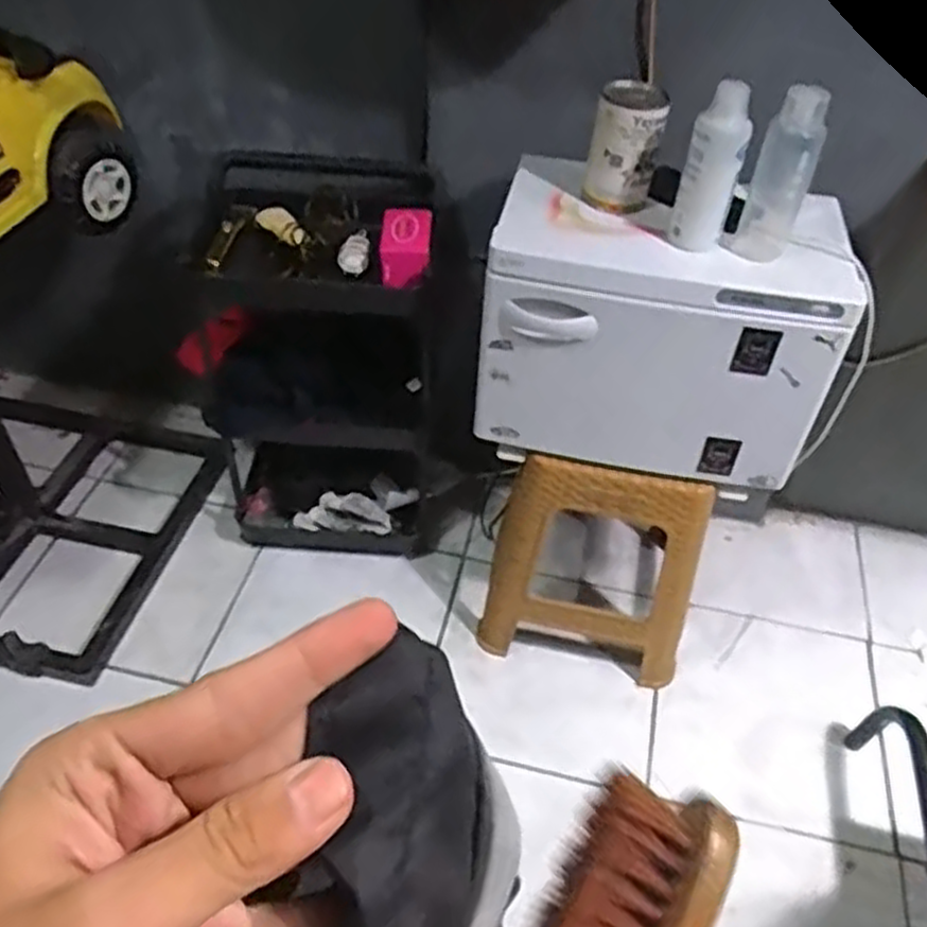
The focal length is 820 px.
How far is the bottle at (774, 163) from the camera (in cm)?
98.1
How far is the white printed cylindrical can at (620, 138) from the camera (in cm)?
105.7
